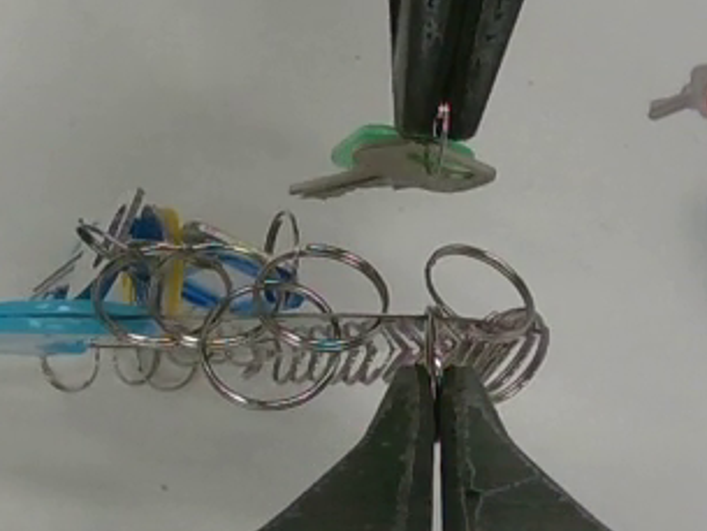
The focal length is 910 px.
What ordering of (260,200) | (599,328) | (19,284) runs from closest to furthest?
(19,284)
(260,200)
(599,328)

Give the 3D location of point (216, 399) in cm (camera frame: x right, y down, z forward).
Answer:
(-4.5, 4.5, 31.1)

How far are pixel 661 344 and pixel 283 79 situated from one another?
0.21 meters

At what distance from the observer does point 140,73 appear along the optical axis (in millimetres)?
303

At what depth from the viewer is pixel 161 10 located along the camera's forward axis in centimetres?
30.7

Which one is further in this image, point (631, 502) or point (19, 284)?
point (631, 502)

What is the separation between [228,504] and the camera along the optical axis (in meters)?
0.31

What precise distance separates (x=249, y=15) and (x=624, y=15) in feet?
0.58

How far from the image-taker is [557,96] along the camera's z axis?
1.247 feet

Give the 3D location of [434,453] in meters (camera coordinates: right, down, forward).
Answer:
(0.010, 0.023, 0.109)

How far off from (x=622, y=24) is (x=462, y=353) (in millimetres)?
288

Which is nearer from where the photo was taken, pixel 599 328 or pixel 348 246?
pixel 348 246

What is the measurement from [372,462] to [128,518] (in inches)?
8.56

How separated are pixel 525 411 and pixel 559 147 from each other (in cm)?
11.3

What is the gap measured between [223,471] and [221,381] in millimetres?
32

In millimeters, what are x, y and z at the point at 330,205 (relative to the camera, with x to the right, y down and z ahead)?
(-8, -22, 331)

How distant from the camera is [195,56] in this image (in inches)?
12.26

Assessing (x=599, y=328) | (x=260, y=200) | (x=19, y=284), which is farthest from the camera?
(x=599, y=328)

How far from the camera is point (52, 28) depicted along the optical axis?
0.29m

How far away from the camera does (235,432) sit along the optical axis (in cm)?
31.3

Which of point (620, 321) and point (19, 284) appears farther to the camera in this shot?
point (620, 321)

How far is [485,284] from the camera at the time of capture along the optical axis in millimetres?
361

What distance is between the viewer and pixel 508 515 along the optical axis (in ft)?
0.28
